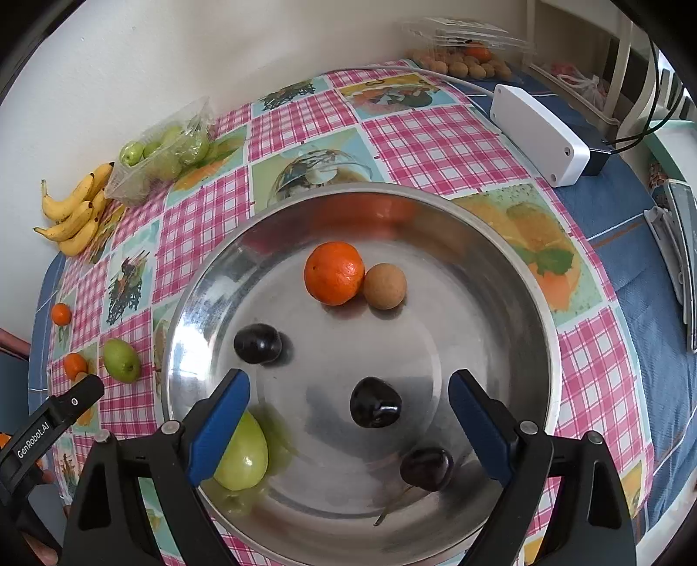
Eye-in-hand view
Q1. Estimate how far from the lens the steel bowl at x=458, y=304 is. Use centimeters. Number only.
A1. 15.1

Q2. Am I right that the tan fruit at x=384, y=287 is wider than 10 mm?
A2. yes

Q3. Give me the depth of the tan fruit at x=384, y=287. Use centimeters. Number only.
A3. 14.6

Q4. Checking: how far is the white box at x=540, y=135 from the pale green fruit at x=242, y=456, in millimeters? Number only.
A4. 320

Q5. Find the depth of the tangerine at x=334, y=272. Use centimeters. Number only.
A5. 14.4

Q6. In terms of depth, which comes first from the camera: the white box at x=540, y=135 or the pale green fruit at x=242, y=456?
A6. pale green fruit

